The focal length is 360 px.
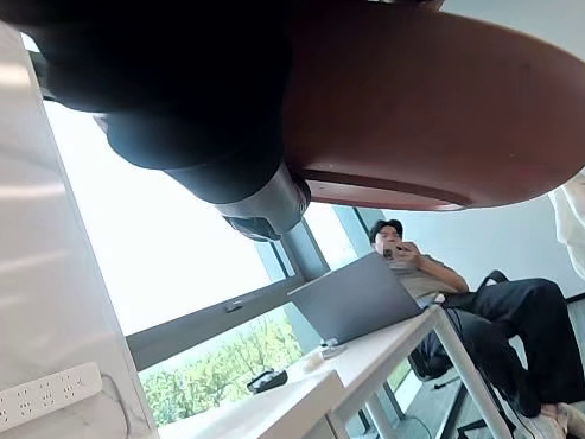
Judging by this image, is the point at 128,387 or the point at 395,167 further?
the point at 128,387

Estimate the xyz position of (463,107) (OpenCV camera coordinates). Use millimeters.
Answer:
(50, -33, 107)

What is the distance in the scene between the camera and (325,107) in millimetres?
92

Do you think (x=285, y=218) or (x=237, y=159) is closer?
(x=237, y=159)

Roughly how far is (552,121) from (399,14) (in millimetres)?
73

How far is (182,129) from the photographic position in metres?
0.065

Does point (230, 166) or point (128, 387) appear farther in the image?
point (128, 387)

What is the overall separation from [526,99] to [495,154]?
18mm

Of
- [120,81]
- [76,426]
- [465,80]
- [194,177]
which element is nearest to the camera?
[120,81]

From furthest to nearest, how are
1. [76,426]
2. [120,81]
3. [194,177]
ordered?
[76,426], [194,177], [120,81]

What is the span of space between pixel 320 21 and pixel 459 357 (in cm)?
117.4

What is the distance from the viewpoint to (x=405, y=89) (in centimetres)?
8.3

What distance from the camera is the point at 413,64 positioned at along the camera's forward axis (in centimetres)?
7.7

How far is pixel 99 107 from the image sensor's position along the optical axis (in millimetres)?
57

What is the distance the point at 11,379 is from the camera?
0.739 meters

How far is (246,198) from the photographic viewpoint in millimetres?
90

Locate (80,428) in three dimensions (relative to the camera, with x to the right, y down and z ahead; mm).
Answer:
(-484, 478, 799)

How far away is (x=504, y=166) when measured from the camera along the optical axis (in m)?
0.120

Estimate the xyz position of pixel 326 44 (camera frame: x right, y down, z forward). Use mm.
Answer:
(7, -37, 77)

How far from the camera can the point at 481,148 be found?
0.115m

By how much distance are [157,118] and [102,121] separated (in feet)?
0.038

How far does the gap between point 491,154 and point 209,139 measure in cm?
9.2
